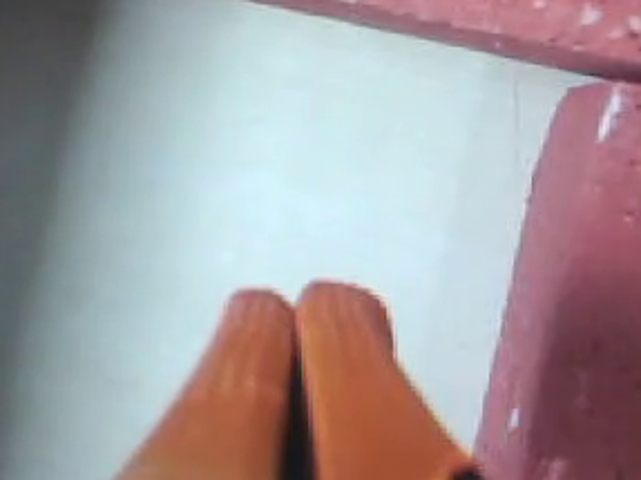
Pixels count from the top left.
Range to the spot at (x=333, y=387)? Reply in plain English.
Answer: Looking through the camera, the spot at (x=333, y=387) is about 0.095 m away.
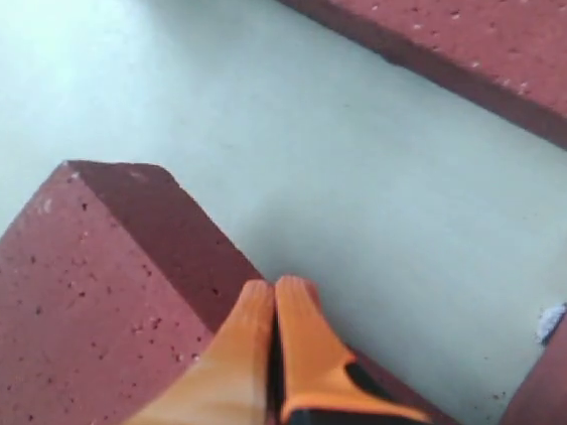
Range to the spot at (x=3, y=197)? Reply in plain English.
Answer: Looking through the camera, the spot at (x=3, y=197) is about 0.260 m away.
